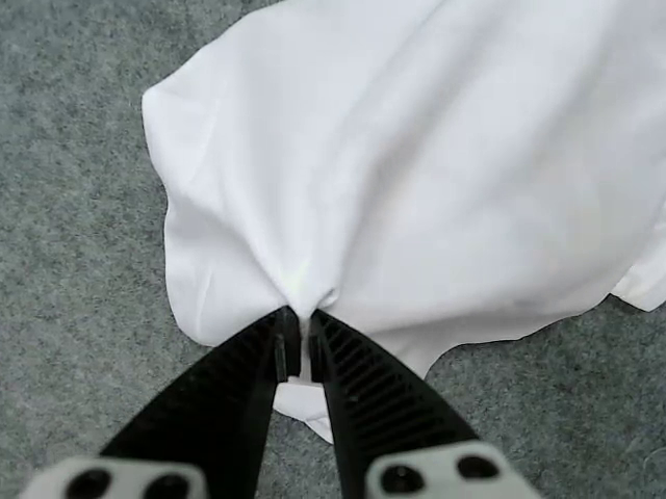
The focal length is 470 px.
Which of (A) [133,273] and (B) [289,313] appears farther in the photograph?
(A) [133,273]

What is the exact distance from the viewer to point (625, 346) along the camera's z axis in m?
0.245

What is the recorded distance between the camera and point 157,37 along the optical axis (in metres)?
0.214

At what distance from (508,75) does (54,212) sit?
204 millimetres

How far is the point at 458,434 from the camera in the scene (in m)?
0.084

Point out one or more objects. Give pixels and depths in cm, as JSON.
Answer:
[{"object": "white shirt", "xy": [437, 157], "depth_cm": 15.7}]

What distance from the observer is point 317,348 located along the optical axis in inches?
4.72

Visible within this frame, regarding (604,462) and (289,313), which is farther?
(604,462)

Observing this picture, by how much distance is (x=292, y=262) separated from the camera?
143mm

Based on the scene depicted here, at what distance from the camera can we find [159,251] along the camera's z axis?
0.748 feet

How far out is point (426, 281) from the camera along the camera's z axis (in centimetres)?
15.6

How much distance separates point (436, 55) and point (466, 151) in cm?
3.2

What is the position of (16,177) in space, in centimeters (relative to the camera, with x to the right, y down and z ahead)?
(-14.3, -3.1, 22.3)

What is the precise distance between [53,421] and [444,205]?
0.221 metres

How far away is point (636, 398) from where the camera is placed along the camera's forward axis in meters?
0.250

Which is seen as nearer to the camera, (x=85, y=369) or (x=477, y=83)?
(x=477, y=83)

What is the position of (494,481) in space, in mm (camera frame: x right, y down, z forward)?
(26, 36, 71)

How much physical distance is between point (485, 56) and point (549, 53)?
0.074ft
